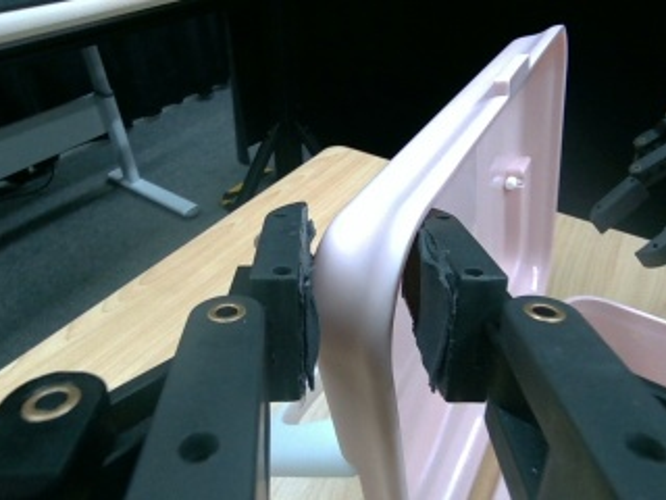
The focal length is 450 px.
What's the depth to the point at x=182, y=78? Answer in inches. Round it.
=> Roughly 91 in
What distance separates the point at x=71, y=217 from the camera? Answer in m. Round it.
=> Roughly 1.69 m
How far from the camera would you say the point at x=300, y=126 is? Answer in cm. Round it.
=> Roughly 149 cm
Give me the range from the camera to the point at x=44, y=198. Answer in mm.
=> Roughly 1782 mm
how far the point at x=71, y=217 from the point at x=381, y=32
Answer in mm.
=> Roughly 1315 mm
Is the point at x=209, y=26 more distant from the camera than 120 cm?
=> Yep
